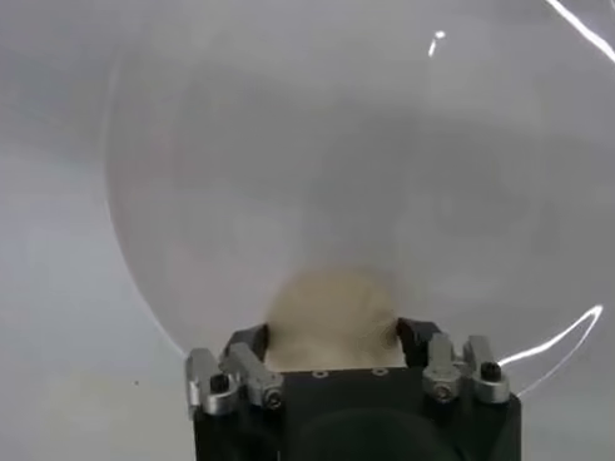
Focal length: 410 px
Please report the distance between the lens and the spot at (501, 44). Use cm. Roughly 24.7 centimetres.
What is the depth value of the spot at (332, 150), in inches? Roughly 9.9 inches.
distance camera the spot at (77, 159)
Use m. Roughly 0.253 metres.
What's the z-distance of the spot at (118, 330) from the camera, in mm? Roughly 253 millimetres.
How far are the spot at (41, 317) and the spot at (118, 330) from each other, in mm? Roughly 48 millimetres.
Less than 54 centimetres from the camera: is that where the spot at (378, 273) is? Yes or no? Yes.
